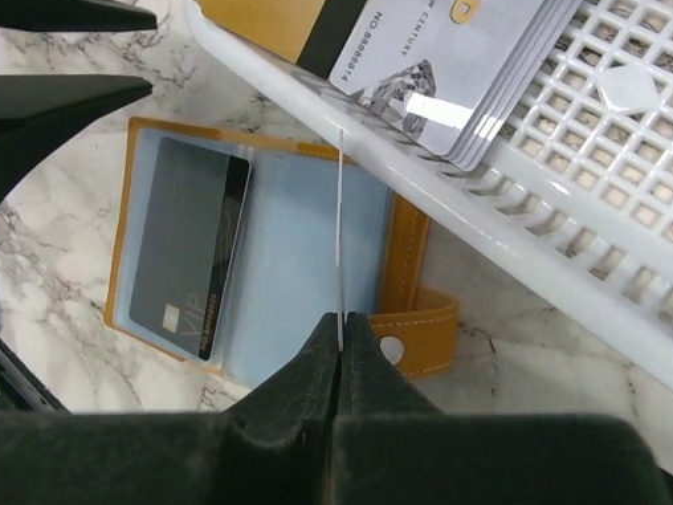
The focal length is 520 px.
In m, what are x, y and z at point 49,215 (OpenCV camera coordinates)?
(-0.161, -0.021, 0.302)

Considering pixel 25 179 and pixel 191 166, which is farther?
pixel 25 179

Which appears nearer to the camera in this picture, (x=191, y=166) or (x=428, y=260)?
(x=428, y=260)

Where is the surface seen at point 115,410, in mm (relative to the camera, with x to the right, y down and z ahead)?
(-114, 82, 275)

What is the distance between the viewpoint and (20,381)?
0.334 m

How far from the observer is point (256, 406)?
0.275 feet

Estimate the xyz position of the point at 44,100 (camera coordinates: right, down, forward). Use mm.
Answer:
(-98, -51, 180)

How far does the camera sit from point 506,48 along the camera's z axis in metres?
0.148

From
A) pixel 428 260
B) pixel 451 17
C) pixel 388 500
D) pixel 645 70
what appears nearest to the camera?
pixel 388 500

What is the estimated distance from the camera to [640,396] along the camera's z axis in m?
0.144

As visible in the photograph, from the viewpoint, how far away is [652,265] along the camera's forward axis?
5.52 inches

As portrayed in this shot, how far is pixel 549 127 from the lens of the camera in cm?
15.5

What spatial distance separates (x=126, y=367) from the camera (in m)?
0.269

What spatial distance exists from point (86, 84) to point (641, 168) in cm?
19.6

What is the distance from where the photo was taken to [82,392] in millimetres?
290

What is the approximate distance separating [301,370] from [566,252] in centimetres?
9.4

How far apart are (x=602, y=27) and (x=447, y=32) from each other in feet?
0.146

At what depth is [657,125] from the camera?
0.139 m

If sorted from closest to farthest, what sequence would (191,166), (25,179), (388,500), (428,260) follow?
(388,500)
(428,260)
(191,166)
(25,179)

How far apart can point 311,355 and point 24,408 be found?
0.988 ft

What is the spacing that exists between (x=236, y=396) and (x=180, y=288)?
0.053 meters

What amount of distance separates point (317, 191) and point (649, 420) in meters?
0.130
